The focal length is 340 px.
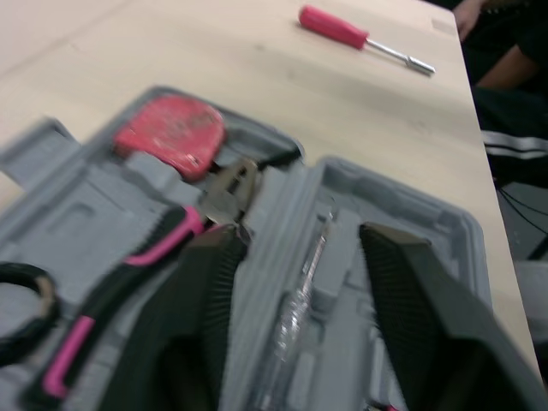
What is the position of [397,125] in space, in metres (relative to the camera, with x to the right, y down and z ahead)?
(0.109, -0.070, 0.297)

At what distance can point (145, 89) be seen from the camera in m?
0.258

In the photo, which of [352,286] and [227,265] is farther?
[352,286]

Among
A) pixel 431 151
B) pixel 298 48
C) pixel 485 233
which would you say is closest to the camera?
pixel 485 233

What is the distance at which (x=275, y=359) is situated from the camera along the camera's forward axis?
143mm

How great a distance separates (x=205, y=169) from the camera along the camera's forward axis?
204 millimetres

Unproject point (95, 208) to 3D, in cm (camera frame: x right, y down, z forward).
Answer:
(-9.4, 0.2, 17.7)

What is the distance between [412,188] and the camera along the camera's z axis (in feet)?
0.736

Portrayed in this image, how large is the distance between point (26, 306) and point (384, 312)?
0.148 meters

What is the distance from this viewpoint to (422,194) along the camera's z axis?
22.3cm

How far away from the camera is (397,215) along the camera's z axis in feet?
0.739

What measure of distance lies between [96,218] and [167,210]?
0.120 feet

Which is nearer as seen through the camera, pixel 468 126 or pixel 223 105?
pixel 223 105

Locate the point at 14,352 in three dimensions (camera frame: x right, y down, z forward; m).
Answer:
(-0.101, 0.057, 0.130)

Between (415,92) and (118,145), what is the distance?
285 mm

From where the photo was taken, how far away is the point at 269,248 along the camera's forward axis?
178 millimetres

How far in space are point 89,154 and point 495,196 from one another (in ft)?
0.933

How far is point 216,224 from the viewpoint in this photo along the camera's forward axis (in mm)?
181

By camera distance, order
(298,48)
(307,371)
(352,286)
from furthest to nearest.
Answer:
(298,48) → (352,286) → (307,371)

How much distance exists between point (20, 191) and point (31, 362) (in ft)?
0.317

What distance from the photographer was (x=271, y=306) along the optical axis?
0.521 feet

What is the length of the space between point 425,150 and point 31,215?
0.275 m

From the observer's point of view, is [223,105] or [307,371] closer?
[307,371]
